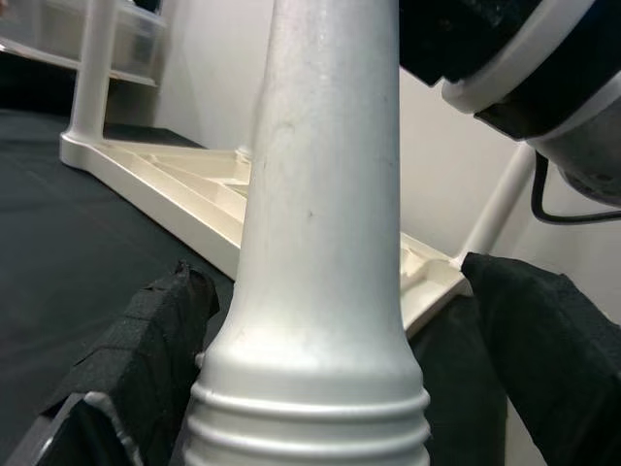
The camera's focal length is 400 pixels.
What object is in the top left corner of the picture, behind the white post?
A clear plastic bin
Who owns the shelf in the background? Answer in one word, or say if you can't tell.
Unknown
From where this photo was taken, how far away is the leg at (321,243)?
0.077 meters
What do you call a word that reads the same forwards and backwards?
A word that reads the same both ways is called a palindrome.
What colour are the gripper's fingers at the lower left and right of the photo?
Black
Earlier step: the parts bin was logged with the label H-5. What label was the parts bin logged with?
H-5
